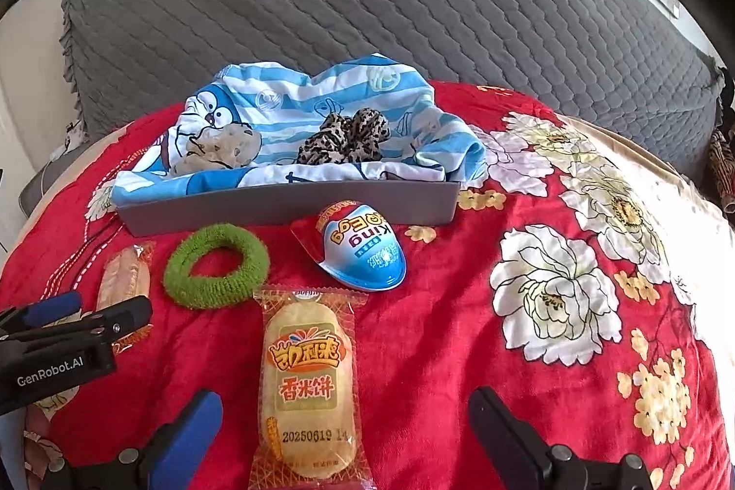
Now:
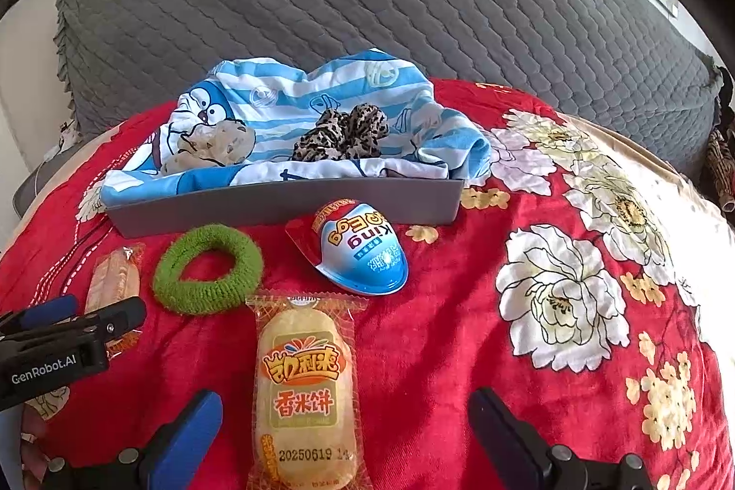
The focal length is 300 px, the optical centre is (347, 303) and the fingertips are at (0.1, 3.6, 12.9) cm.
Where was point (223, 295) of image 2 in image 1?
[231, 290]
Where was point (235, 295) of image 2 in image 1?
[243, 290]
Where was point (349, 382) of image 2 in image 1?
[349, 370]
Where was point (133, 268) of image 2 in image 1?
[144, 265]
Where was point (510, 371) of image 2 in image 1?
[503, 364]
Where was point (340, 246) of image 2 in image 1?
[341, 245]
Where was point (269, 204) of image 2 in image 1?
[275, 205]
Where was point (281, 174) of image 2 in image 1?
[287, 177]
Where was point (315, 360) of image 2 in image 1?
[317, 349]
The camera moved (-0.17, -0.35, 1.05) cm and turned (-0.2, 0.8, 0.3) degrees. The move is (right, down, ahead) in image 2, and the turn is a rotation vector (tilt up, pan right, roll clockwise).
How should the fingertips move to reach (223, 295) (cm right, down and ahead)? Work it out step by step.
In image 1: (231, 290)
Lens distortion: small
Without the rotation = (231, 290) rotated by (0.2, -0.8, -0.3) degrees = (226, 289)
Shift in y = 289 - 295 = -6 px, too small to triangulate
Depth ≈ 15.9 cm
Right of the camera ≈ -7.0 cm
Down from the camera ≈ -0.5 cm
Offset = (right, down, depth) - fingertips = (-7.0, -0.5, 15.9) - (0.1, 3.6, 12.9) = (-7.1, -4.1, 3.0) cm
Between the fingers? no
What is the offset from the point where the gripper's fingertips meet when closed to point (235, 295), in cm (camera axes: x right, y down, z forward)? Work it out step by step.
In image 1: (243, 290)
Lens distortion: small
Without the rotation = (243, 290) rotated by (0.2, -0.8, -0.3) degrees = (238, 289)
Shift in y = 289 - 295 = -6 px, too small to triangulate
Depth ≈ 16.2 cm
Right of the camera ≈ -6.3 cm
Down from the camera ≈ -0.5 cm
Offset = (right, down, depth) - fingertips = (-6.3, -0.5, 16.2) - (0.1, 3.6, 12.9) = (-6.4, -4.1, 3.3) cm
Between the fingers? no
